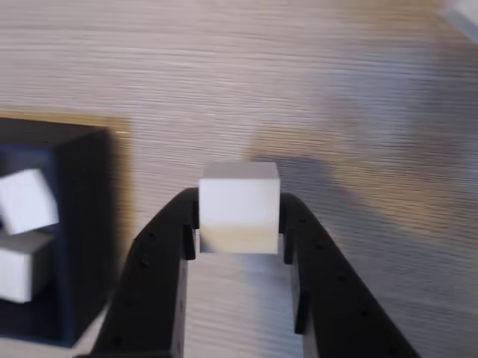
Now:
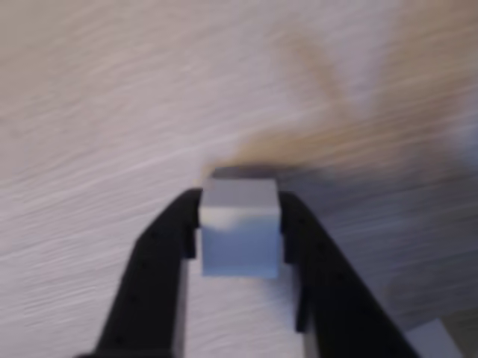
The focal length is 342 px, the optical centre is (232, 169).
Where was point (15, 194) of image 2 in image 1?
[231, 12]
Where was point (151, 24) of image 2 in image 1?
out of view
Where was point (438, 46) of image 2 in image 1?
out of view
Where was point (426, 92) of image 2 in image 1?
out of view
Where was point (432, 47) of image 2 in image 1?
out of view
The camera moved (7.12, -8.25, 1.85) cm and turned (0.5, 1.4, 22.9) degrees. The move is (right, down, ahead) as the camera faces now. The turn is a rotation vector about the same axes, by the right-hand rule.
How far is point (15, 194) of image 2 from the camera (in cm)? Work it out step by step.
Same point in image 1: (231, 12)
Lens distortion: too large to triangulate
Depth: about 13.8 cm
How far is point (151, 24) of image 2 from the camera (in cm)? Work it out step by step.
Same point in image 1: out of view, so can't triangulate
Depth: about 11.9 cm
